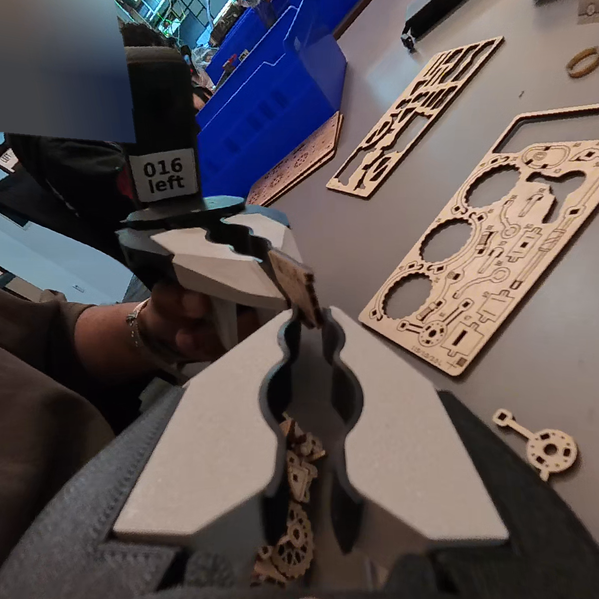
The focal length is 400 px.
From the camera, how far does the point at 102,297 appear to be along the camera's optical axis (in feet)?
14.956

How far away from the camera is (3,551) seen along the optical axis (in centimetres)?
22.3

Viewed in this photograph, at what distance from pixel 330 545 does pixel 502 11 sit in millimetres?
448

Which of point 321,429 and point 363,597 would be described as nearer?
point 363,597

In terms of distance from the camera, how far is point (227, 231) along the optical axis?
8.95 inches

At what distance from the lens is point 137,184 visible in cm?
26.6

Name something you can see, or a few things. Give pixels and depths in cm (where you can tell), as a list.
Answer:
- rubber ring [584,61]
- punched wooden sheet [549,238]: 19.4 cm

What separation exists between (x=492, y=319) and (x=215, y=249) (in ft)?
0.439

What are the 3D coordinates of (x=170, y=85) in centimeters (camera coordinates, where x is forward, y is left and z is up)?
(24.4, 7.1, 11.7)

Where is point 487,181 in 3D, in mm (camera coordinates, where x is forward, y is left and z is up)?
(256, -117, 71)

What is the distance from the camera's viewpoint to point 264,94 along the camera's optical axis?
521 mm

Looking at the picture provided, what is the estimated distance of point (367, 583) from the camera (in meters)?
0.154

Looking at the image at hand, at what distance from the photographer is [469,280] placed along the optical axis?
0.213 meters

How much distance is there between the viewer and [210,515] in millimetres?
63

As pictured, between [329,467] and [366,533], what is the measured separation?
147 millimetres

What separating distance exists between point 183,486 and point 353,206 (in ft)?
1.060
